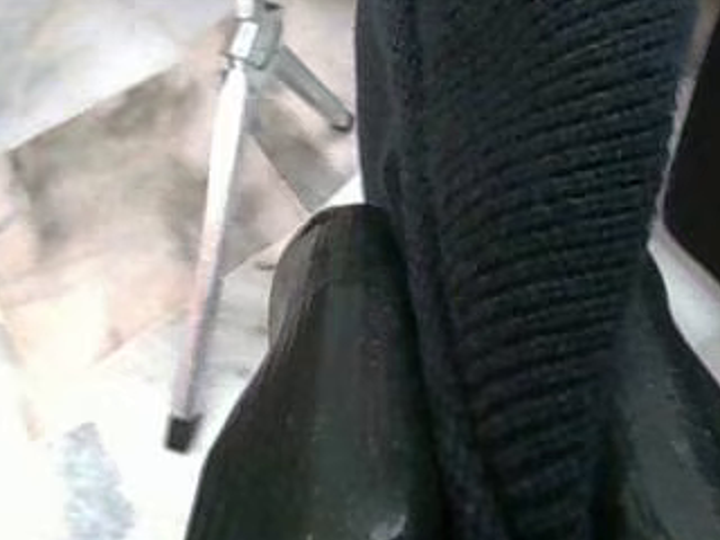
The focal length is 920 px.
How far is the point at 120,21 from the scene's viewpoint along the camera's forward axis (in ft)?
3.899

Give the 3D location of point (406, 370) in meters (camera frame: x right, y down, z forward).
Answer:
(0.003, 0.007, 0.065)

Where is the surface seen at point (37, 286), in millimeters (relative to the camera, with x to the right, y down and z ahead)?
(-326, 15, 937)

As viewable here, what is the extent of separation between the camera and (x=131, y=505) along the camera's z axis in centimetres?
81.5

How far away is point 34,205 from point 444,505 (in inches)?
39.68

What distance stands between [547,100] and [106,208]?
3.241ft

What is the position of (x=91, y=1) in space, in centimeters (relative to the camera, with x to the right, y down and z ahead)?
(-36.1, -36.3, 120.6)

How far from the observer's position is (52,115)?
1079mm

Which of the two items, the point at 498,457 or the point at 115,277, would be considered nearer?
the point at 498,457

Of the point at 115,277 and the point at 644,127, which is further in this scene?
the point at 115,277

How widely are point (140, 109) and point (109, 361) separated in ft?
1.138

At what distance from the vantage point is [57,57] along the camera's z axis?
114.0cm

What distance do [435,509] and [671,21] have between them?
35mm

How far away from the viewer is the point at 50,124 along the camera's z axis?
106.9cm

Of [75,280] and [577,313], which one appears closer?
[577,313]

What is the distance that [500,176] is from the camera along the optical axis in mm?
60

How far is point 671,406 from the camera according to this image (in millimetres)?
61

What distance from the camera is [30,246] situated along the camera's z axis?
966 mm

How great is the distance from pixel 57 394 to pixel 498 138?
0.869 m

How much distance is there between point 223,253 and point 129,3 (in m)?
0.582

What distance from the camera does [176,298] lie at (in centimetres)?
93.8
